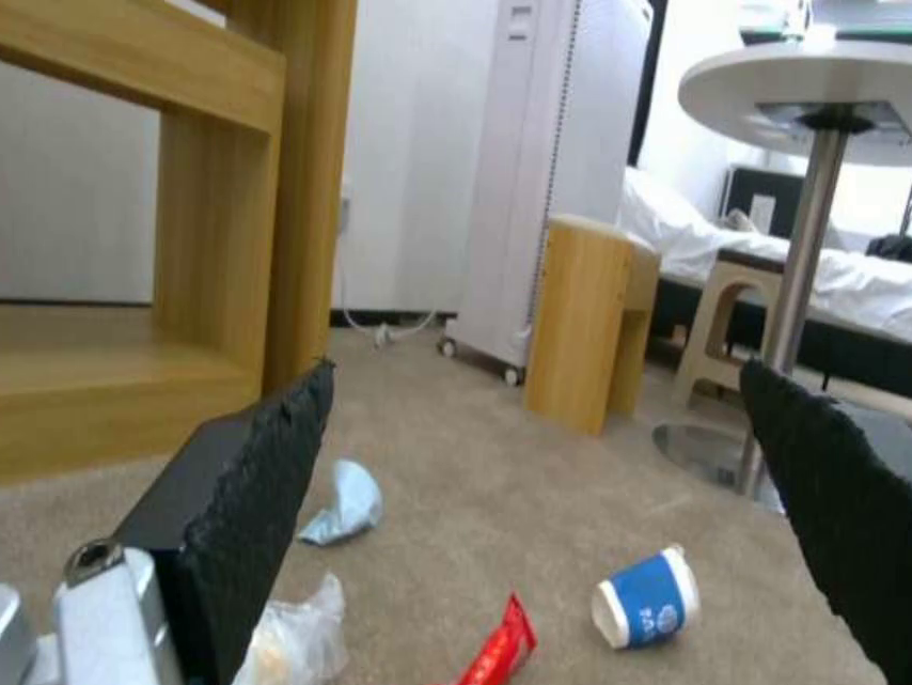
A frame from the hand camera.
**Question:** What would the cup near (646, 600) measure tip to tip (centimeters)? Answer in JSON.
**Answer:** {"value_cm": 13.5}

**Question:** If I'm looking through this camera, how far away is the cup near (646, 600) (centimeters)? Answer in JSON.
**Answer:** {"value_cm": 64.5}

